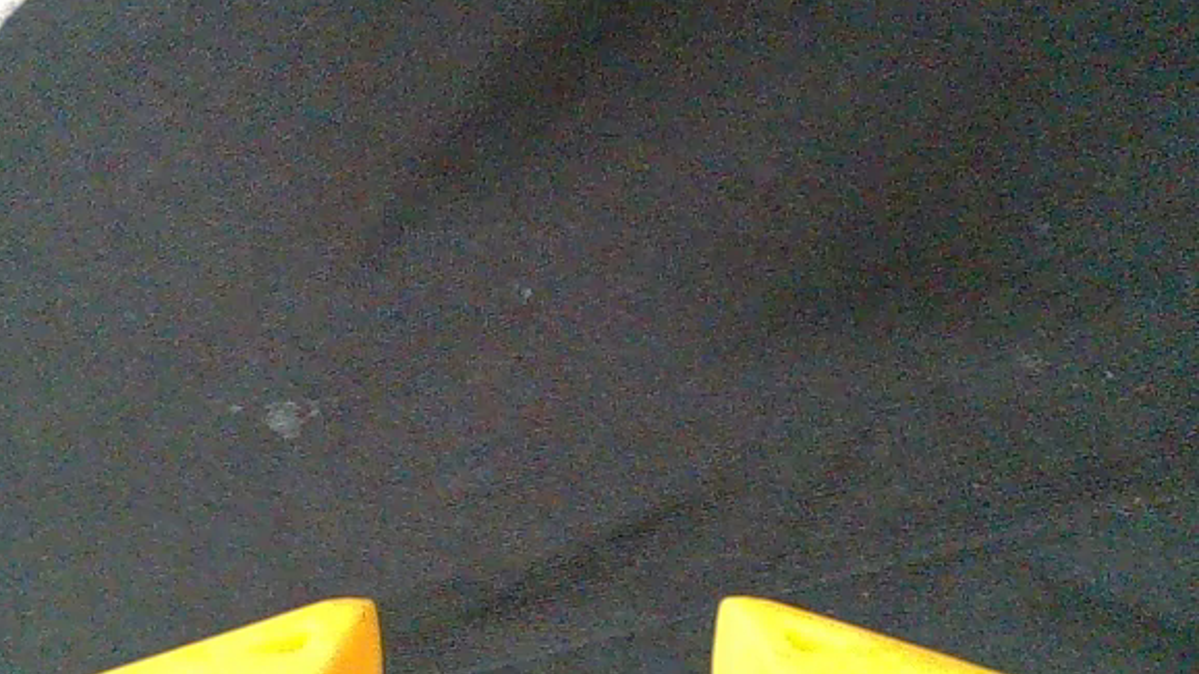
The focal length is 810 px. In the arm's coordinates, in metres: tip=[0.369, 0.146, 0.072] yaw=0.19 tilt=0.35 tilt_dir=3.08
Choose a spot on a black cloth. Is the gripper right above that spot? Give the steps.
Black cloth: at (689, 222)
Where the gripper would land: (650, 428)
Error right in the picture ≈ 0.005 m
Error up in the picture ≈ 0.037 m
Picture right, in the arm's axes = (cos(yaw), sin(yaw)) = (cos(0.19), sin(0.19)) = (0.982, 0.189)
Picture up, in the arm's axes = (-sin(yaw), cos(yaw)) = (-0.189, 0.982)
Move = error right · picture right + error up · picture up = 0.005 · (0.982, 0.189) + 0.037 · (-0.189, 0.982) = (-0.002, 0.037) m
New position = tip + move = (0.369, 0.146) + (-0.002, 0.037) = (0.367, 0.183) m
Length of the move = √((-0.002)² + 0.037²) = 0.037 m
Lined up (within 0.02 m)? 0.037 ≥ 0.02, so no
